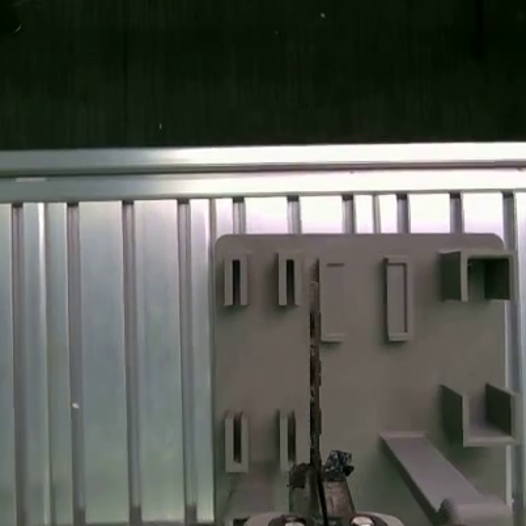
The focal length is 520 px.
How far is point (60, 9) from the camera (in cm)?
117.6
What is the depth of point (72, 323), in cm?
36.8
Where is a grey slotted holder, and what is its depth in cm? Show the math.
Location: (420, 404)
Endpoints: (213, 385), (504, 385)
Size in pixels = 504 − 213 = 291 px
Actual size ≈ 20.8 cm
Depth = focal length × actual size ÷ size in pixels = 520 × 20.8 ÷ 291 = 37.2 cm
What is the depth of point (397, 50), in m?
1.213
